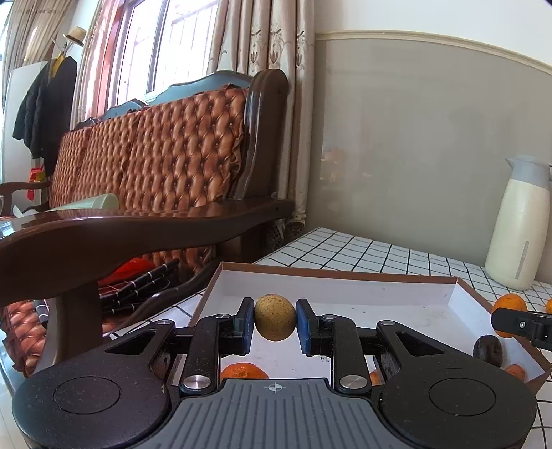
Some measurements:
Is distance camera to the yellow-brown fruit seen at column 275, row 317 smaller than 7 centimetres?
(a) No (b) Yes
(a)
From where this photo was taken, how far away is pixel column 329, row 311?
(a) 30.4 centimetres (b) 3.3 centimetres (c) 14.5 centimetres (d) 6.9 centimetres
(a)
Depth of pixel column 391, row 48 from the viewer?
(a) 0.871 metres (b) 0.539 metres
(b)
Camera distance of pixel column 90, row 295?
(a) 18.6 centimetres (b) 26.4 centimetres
(b)
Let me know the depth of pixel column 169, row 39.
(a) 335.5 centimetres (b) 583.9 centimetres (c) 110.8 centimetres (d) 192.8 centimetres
(c)
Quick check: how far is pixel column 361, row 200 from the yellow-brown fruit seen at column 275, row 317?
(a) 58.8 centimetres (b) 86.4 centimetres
(a)
